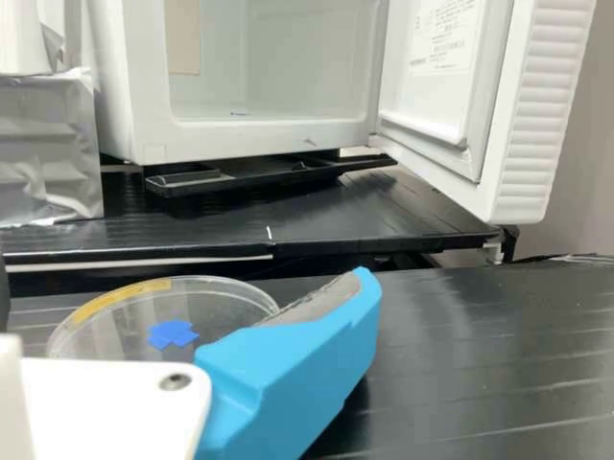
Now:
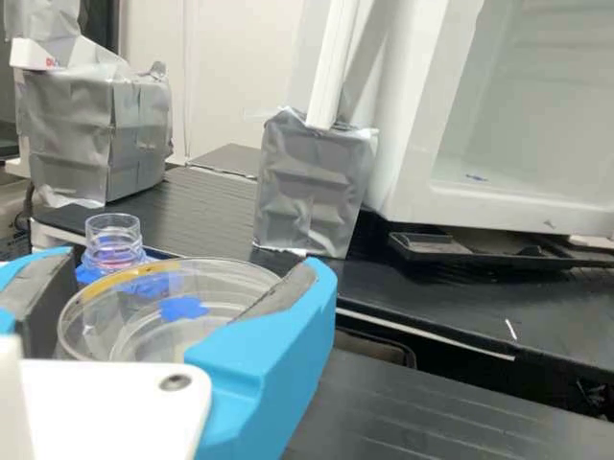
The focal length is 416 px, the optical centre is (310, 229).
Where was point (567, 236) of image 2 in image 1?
[334, 151]
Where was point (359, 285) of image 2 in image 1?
[114, 235]
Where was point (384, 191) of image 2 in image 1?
[125, 135]
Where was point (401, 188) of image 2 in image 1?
[141, 127]
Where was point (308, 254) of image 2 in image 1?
[56, 222]
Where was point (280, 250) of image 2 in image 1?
[18, 226]
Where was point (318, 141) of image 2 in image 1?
[18, 90]
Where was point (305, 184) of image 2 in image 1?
[21, 143]
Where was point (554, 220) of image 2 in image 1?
[314, 138]
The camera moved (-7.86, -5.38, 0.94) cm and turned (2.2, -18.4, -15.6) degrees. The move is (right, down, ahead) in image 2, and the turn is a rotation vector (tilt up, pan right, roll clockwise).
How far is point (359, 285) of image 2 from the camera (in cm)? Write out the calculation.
Match in image 1: (114, 235)
Lens distortion: small
Without the rotation = (114, 235) rotated by (-2.2, 18.4, 15.6) degrees = (262, 219)
Parallax in x = 262 - 359 = -97 px
Pixels from centre = 262 - 310 = -48 px
Depth = (focal length * move right - pixels from centre * move ahead) / parallax = (416 * (-7.86) - (-48) * 0.94) / (-97) = (-3269.76 - (-45.12)) / (-97) = -3224.64 / (-97) = 33.2 cm
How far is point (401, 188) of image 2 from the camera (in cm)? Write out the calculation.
Match in image 1: (141, 127)
Lens distortion: small
Without the rotation = (141, 127) rotated by (-2.2, 18.4, 15.6) degrees = (311, 128)
Parallax in x = 311 - 401 = -90 px
Pixels from centre = 311 - 310 = 1 px
Depth = (focal length * move right - pixels from centre * move ahead) / parallax = (416 * (-7.86) - 1 * 0.94) / (-90) = (-3269.76 - 0.94) / (-90) = -3270.7 / (-90) = 36.3 cm
